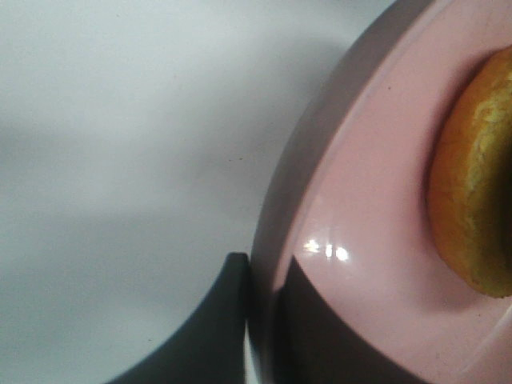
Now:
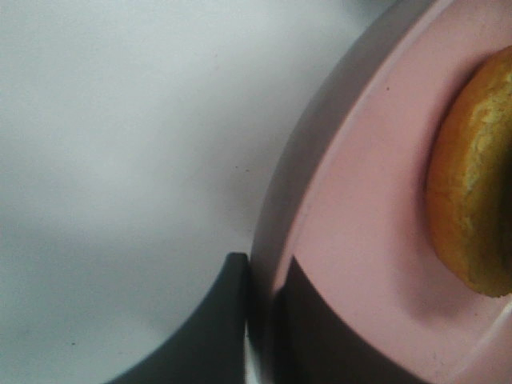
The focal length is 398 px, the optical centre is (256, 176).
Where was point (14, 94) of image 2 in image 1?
[30, 196]
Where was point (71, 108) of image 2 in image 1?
[79, 185]
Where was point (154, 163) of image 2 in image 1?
[164, 196]
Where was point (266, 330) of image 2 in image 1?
on the gripper
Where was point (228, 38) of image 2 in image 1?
[186, 63]
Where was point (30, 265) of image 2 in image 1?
[101, 310]
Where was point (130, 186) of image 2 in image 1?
[153, 222]
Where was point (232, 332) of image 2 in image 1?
on the gripper
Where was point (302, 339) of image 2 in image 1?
on the gripper
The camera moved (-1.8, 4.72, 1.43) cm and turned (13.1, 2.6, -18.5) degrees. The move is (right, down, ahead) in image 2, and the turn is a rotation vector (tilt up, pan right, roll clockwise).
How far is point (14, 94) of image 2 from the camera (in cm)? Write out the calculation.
In image 1: (30, 196)
Lens distortion: small
With the camera's turn undone = (30, 196) rotated by (-13.1, -2.6, 18.5) degrees = (-8, 209)
Disparity in y = 209 - 94 = 115 px
Pixels from centre = 209 - 176 = 33 px
Depth = (focal length * move down - pixels from centre * move ahead) / disparity = (398 * 4.72 - 33 * 1.43) / 115 = (1878.56 - 47.19) / 115 = 1831.37 / 115 = 15.9 cm
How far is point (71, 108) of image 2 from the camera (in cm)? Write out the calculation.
In image 1: (79, 185)
Lens distortion: small
With the camera's turn undone = (79, 185) rotated by (-13.1, -2.6, 18.5) degrees = (46, 215)
Disparity in y = 215 - 108 = 107 px
Pixels from centre = 215 - 176 = 39 px
Depth = (focal length * move down - pixels from centre * move ahead) / disparity = (398 * 4.72 - 39 * 1.43) / 107 = (1878.56 - 55.77) / 107 = 1822.79 / 107 = 17.0 cm
